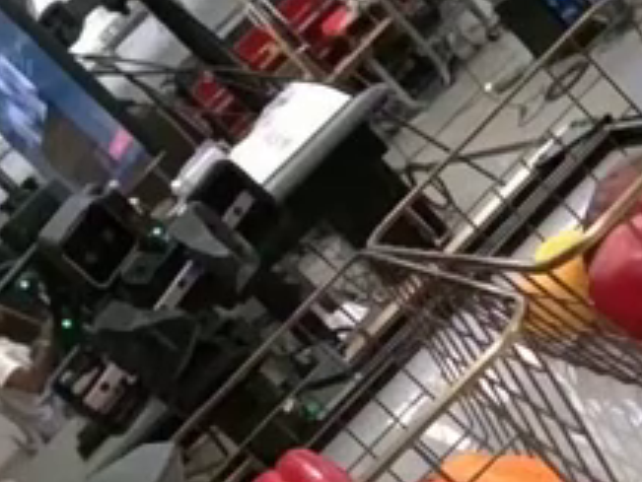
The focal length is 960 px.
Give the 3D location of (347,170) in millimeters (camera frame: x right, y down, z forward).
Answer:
(34, -89, 1251)

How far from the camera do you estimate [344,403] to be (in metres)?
0.75

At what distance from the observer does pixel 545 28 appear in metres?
4.00

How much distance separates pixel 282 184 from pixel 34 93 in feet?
1.05

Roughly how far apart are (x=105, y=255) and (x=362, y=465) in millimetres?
220

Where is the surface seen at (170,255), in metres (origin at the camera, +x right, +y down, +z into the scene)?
(-0.096, 0.011, 0.611)

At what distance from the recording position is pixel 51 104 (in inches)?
44.36

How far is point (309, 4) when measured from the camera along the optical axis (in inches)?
160.17

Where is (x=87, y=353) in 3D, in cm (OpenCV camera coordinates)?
(-14.3, 7.0, 58.4)

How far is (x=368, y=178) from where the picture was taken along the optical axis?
125.7 cm

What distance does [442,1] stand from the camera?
4.11 metres

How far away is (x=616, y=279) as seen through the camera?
455 millimetres

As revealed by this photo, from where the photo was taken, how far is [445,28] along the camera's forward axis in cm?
412.7

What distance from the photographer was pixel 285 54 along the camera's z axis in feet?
13.28
